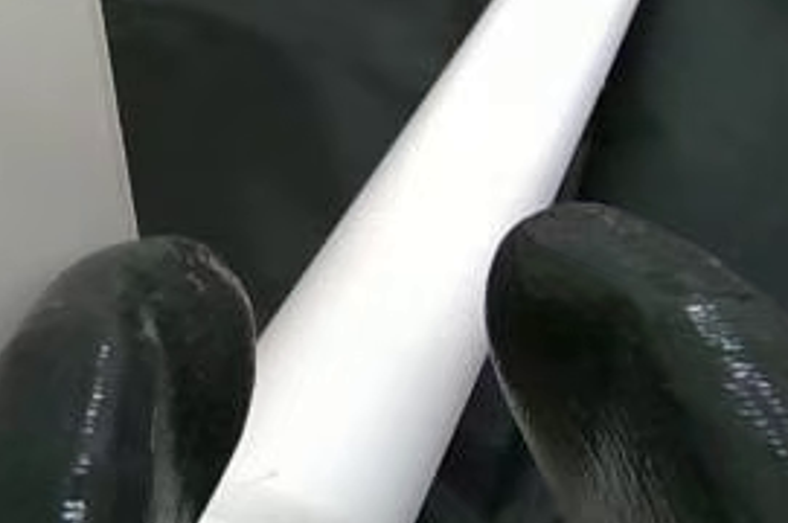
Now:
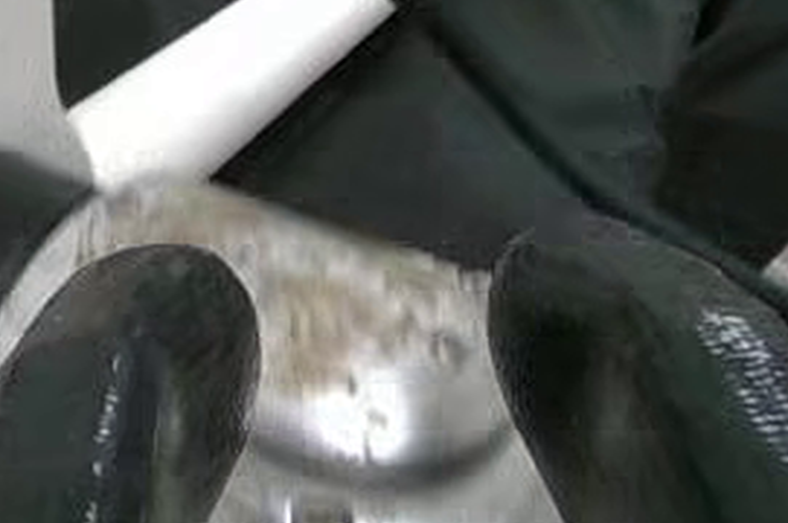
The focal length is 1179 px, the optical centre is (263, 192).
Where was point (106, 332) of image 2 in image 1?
on the gripper
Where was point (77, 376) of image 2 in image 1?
on the gripper
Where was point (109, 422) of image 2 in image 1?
on the gripper
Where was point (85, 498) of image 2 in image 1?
on the gripper
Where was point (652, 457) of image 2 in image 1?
on the gripper
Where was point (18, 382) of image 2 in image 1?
on the gripper
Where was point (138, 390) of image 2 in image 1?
on the gripper
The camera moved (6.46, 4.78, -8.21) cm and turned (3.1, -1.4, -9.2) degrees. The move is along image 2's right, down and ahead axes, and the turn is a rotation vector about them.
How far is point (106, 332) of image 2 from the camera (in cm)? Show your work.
In image 1: it moves with the camera, so can't triangulate
Estimated depth: about 7.9 cm
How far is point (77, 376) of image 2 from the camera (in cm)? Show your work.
In image 1: it moves with the camera, so can't triangulate
Estimated depth: about 7.3 cm
